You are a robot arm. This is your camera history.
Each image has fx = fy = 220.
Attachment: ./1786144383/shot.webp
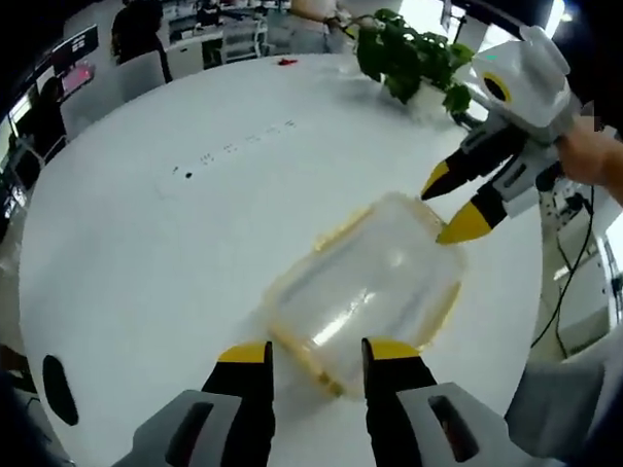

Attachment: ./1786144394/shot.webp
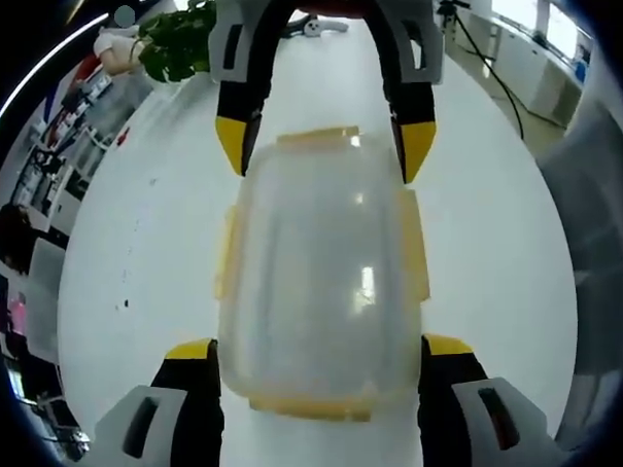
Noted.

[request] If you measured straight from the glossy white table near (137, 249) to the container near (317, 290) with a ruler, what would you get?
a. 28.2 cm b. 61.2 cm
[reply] a
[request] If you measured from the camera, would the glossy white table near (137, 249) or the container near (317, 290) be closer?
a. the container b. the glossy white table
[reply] a
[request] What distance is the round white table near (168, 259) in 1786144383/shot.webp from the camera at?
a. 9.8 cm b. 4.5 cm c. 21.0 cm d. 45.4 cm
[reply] c
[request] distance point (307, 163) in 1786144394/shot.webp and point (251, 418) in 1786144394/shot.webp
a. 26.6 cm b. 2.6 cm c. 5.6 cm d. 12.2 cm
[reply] a
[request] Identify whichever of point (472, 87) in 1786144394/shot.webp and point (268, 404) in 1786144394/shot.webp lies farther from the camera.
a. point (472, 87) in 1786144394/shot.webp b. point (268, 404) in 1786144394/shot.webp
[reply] a
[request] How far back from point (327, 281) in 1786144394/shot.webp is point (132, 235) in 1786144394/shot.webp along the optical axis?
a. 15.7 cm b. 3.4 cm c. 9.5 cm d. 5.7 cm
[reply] c
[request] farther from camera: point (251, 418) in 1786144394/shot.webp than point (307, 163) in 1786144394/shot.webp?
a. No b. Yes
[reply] a
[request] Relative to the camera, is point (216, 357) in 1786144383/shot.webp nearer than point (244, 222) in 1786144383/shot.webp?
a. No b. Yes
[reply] b
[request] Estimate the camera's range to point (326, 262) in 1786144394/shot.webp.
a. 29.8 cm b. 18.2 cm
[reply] b
